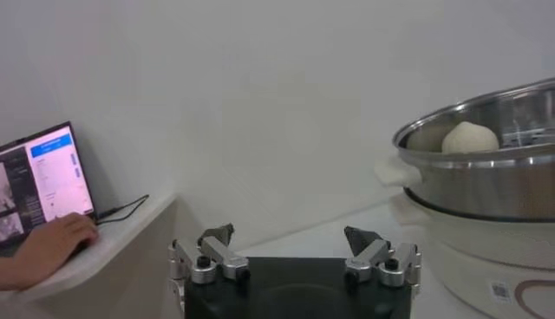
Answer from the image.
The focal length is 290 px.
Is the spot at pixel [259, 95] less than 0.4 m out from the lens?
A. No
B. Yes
A
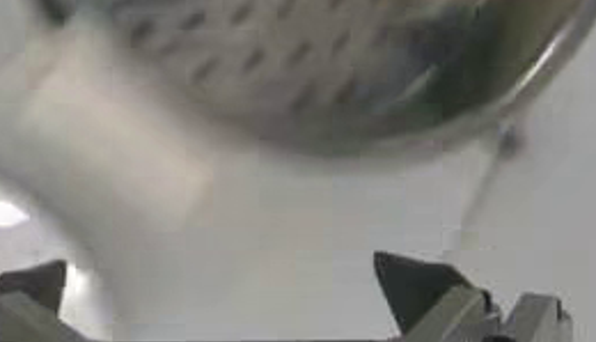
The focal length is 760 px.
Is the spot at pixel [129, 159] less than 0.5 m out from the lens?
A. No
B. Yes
B
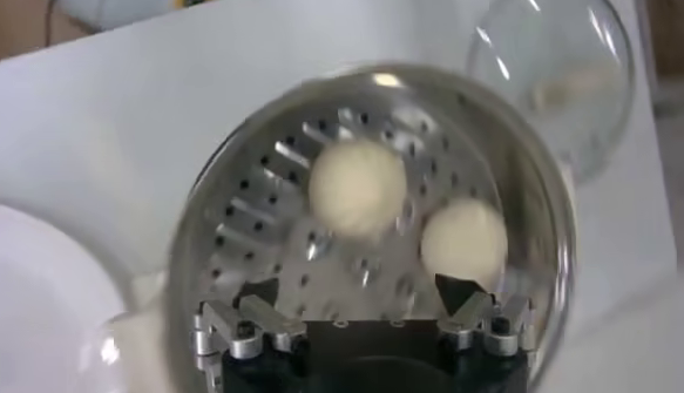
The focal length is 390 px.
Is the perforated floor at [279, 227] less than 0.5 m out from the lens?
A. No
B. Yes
B
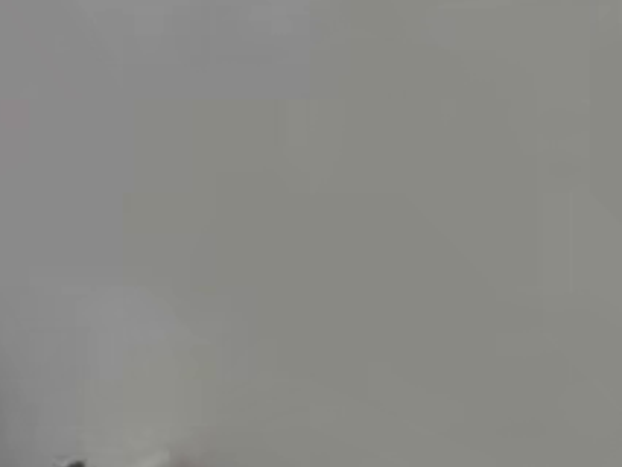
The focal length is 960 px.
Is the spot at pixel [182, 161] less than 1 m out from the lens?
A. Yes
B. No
A
